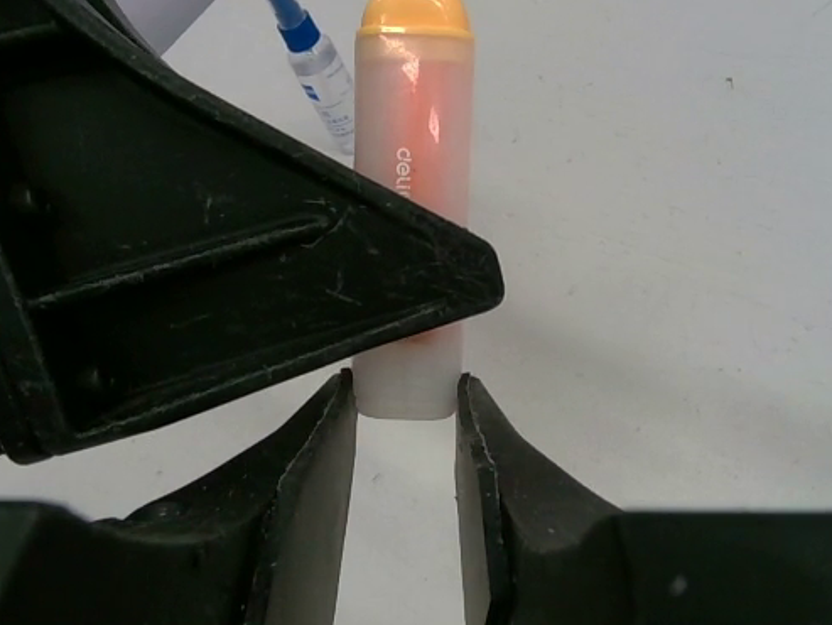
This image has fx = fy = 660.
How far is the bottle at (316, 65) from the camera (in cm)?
43.5
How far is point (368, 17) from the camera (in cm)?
12.6
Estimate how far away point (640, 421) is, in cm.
33.1
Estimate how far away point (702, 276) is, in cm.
35.9
